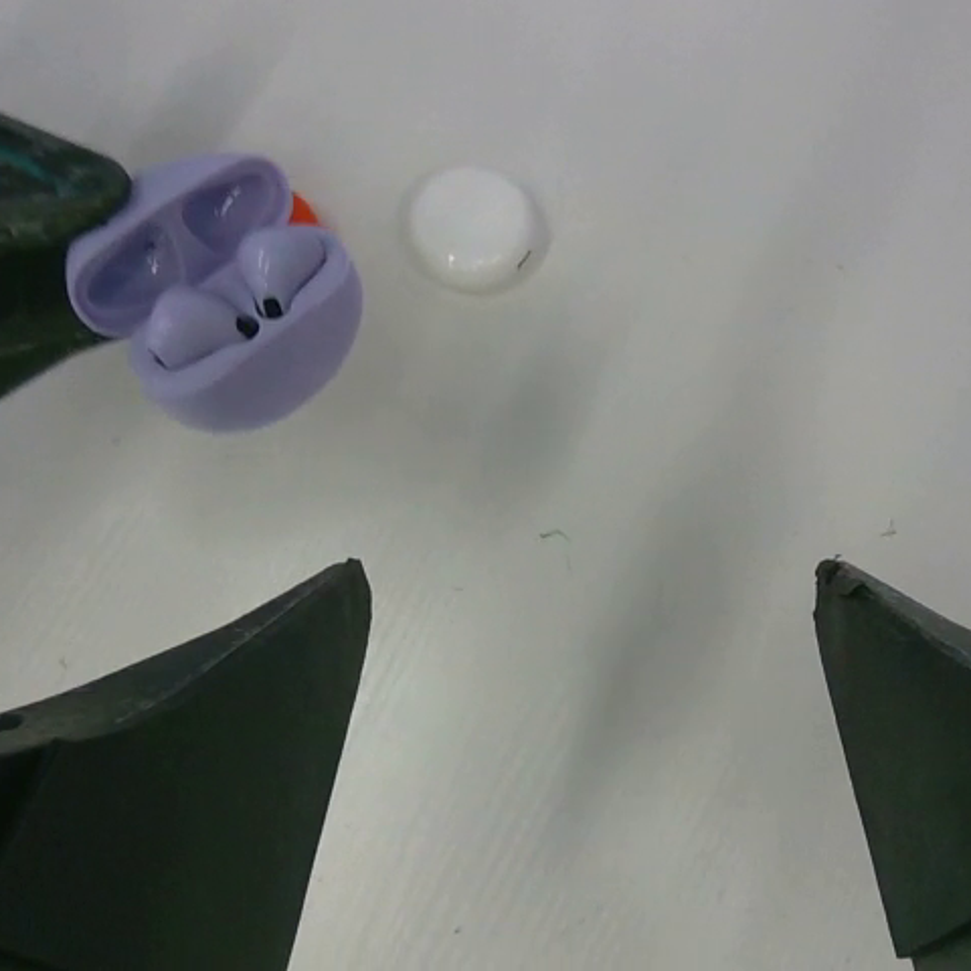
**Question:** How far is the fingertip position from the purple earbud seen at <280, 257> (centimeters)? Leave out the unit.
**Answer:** 8.7

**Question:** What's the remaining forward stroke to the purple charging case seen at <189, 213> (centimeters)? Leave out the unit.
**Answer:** 5.4

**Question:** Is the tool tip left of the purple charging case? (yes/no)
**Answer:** no

